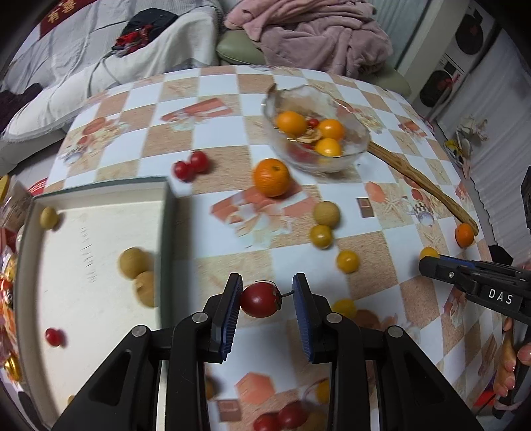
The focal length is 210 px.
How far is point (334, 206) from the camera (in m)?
0.180
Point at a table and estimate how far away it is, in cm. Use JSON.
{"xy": [212, 99], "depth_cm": 25.9}
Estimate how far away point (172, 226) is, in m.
0.174
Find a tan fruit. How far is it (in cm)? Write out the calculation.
Location: (327, 214)
Opposite edges: (323, 225), (331, 201)
Size in the image = √((331 - 323)² + (225 - 201)²) = 25 px
Physical size ≈ 2.3 cm
Depth = focal length × physical size / size in the image = 210 × 2.3 / 25 = 19.3 cm
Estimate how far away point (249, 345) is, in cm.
14.4
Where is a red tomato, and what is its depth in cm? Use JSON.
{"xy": [259, 299], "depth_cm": 10.4}
